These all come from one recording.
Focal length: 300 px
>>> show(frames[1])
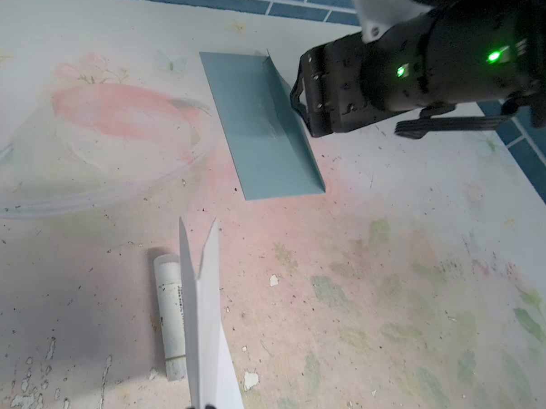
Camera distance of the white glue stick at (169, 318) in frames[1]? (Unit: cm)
22.8 centimetres
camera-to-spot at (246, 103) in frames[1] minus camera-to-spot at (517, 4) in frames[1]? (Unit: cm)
23.2 centimetres
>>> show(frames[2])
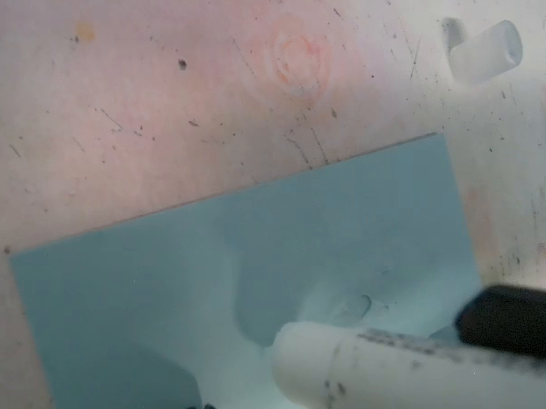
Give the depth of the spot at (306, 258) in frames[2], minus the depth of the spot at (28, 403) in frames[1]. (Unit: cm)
-4.2 centimetres
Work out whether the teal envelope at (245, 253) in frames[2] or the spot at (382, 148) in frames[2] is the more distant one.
the spot at (382, 148) in frames[2]
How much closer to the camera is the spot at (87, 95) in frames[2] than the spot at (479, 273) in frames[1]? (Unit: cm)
38.8 centimetres
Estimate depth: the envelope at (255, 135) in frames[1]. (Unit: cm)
40.6 centimetres
